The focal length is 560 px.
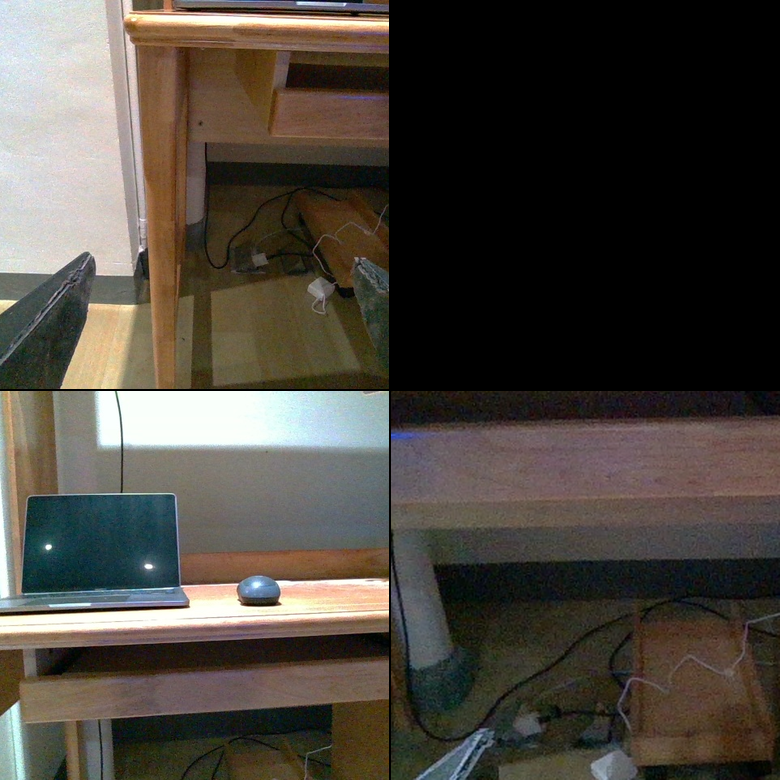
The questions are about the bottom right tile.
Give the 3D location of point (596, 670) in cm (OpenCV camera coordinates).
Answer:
(2.4, 18.2, 119.4)

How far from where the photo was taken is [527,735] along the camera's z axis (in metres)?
1.04

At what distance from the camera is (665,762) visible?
0.93m

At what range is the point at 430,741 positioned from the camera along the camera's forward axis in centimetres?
108.9

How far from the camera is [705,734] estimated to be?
91.8 centimetres

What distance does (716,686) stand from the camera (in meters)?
1.03

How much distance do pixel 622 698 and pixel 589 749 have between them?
11.5cm

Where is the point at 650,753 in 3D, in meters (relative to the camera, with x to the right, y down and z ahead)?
(0.110, 0.288, 0.929)

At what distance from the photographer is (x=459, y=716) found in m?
1.12

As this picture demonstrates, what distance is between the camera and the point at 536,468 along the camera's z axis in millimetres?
372

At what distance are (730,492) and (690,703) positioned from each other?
2.259ft

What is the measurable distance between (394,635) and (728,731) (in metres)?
0.64

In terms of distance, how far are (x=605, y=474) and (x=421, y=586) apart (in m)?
0.77

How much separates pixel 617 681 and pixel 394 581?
0.46 meters

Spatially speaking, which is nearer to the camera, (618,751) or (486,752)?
(486,752)

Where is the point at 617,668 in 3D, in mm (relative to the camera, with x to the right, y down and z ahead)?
(68, 179, 1191)

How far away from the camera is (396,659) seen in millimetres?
1100

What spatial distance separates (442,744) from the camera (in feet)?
3.53

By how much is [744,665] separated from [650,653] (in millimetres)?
194
